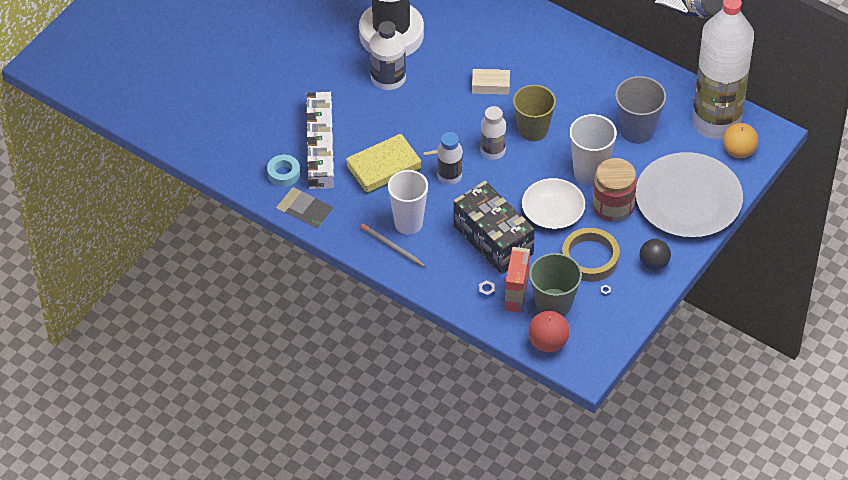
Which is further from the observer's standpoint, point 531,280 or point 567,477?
point 567,477

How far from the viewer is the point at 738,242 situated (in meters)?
5.089

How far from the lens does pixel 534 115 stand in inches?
177.58

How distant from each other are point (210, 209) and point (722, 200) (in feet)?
4.846

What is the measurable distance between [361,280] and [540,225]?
12.62 inches

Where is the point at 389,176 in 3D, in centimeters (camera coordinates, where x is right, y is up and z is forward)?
(-6.0, 11.0, 441.5)

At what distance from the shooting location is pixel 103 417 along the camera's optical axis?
518.5 centimetres

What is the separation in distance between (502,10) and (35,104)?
2.927ft

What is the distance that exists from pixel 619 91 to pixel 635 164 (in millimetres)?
131

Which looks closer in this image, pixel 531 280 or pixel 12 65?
pixel 531 280

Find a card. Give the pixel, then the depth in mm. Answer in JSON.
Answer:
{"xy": [305, 207], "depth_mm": 4404}

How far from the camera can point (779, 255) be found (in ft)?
16.524

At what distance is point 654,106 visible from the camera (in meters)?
4.479

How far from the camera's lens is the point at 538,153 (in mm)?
4474

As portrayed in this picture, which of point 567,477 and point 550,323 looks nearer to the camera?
point 550,323

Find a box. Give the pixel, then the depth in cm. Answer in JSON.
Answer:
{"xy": [491, 225], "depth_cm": 428.7}

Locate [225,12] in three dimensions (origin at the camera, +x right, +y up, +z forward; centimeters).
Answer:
(-36.6, 41.9, 467.8)

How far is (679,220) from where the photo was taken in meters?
4.378

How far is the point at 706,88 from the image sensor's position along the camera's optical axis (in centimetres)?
439.7
